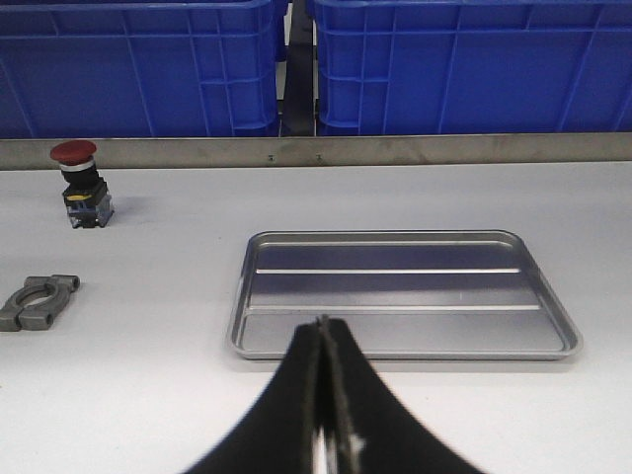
Q1. If the grey metal clamp were pushed to the right in the image, would it end up nearer the photo's centre?
a) no
b) yes
A1. b)

Q2. If the gripper moved left, as seen from its wrist camera, would that carry it toward the grey metal clamp?
a) no
b) yes
A2. b)

Q3. Would you be wrong to say the tray at (468, 295) is in neither the centre nor the left of the picture?
a) yes
b) no
A3. b)

